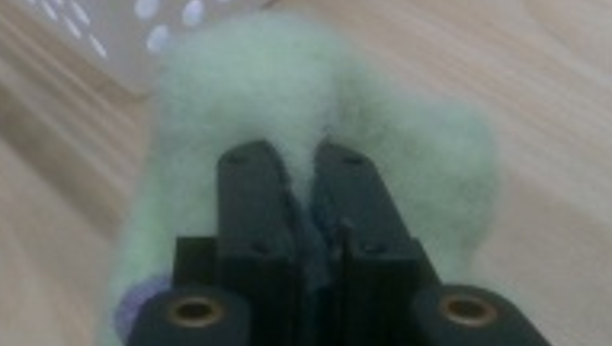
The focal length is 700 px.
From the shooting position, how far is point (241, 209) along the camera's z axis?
8.2 centimetres

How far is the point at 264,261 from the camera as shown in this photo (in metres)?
0.073

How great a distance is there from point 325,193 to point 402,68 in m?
0.150

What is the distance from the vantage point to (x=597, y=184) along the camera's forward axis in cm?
20.3

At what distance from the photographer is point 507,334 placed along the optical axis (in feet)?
0.226

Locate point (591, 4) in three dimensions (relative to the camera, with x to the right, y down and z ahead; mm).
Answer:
(93, -56, 241)

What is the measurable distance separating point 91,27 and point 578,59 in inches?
6.01

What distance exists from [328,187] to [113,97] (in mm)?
165

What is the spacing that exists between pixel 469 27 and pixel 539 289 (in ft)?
0.313

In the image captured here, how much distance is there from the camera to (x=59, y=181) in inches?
8.61

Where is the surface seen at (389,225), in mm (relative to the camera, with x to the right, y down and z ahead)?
(9, 6, 82)

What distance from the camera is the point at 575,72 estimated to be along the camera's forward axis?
0.741 ft

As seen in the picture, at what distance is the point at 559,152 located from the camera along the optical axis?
0.689 feet

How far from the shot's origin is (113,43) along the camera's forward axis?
20.9 cm

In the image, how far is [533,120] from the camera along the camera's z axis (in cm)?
21.7

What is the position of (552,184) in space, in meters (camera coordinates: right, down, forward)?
(0.068, 0.003, 0.204)

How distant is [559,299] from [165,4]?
0.138m
